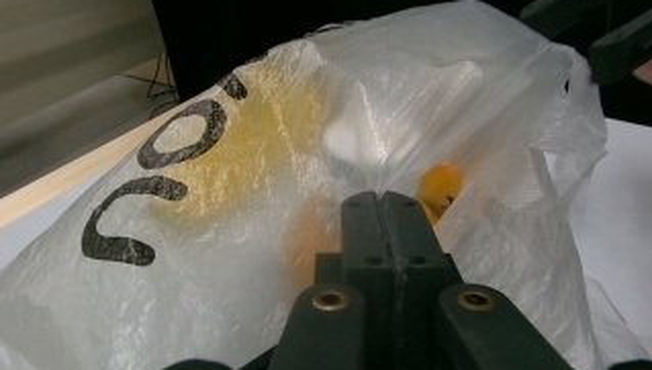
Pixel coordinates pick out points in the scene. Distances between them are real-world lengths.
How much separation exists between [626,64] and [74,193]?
0.41 meters

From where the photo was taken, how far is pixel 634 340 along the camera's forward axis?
260 mm

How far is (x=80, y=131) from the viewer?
6.119ft

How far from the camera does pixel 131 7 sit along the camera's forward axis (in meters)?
1.73

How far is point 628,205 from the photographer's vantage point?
36.1 cm

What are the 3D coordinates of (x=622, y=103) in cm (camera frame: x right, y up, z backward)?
(76.4, 21.1, -112.7)

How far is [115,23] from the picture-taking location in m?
1.68

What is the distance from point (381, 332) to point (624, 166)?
0.42 m

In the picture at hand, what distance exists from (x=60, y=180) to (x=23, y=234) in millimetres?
89

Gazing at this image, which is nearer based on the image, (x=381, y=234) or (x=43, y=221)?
(x=381, y=234)

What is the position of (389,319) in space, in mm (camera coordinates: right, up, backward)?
(12, -25, -80)

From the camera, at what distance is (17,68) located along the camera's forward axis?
1406mm

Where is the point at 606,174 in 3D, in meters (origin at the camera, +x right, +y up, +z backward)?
(0.253, 0.009, -0.394)

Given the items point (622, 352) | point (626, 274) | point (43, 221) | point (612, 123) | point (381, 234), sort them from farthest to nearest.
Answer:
point (612, 123)
point (43, 221)
point (626, 274)
point (622, 352)
point (381, 234)

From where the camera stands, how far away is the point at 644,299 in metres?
0.28

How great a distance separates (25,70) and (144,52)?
0.49 m

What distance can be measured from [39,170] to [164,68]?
0.81m

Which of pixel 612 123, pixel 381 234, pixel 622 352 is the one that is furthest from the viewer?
pixel 612 123

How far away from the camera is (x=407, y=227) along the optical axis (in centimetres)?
9.3

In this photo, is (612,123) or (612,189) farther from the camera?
(612,123)

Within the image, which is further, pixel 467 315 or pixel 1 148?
pixel 1 148

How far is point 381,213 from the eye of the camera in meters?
0.11
